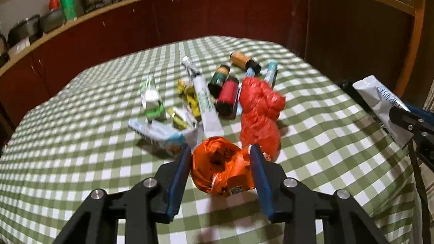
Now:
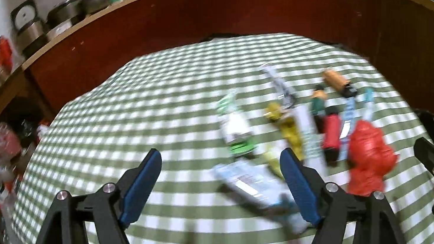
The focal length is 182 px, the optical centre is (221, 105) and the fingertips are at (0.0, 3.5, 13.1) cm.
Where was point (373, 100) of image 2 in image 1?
[276, 69]
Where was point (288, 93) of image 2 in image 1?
[195, 72]
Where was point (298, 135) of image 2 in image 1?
[196, 99]
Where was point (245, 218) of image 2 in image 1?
[154, 161]
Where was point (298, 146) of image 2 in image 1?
[197, 107]
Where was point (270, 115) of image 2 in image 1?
[178, 89]
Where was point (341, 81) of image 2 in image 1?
[245, 60]
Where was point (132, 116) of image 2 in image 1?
[80, 110]
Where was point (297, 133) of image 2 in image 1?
[196, 97]
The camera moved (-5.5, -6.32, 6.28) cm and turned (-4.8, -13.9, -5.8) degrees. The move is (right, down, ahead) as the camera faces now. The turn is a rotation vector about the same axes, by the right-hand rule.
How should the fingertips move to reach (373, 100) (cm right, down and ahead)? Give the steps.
Match in image 1: (276, 69)
Lens distortion: large, but it mostly cancels out here
With the camera's turn undone = (276, 69) rotated by (4.8, 13.9, 5.8) degrees = (336, 57)
Shift in y = 57 − 100 = -43 px
Pixels from centre = 57 − 105 = -48 px
Depth = (focal length × move down − pixels from centre × move ahead) / shift = (182 × (-6.32) − (-48) × 6.28) / (-43) = (-1150.24 − (-301.44)) / (-43) = -848.8 / (-43) = 19.7 cm
Right of the camera ≈ 22.3 cm
Down from the camera ≈ -0.7 cm
From the fingertips = (right, down, depth) − fingertips = (22.3, -0.7, 19.7) − (0.0, 3.5, 13.1) = (22.3, -4.2, 6.6) cm
Between the fingers? no
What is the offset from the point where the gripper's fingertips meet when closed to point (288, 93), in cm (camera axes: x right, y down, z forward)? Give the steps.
Match in image 1: (195, 72)
Lens distortion: too large to triangulate
Depth ≈ 23.1 cm
Right of the camera ≈ 9.0 cm
Down from the camera ≈ -1.5 cm
From the fingertips = (right, down, depth) − fingertips = (9.0, -1.5, 23.1) − (0.0, 3.5, 13.1) = (9.0, -5.0, 10.0) cm
Between the fingers? no
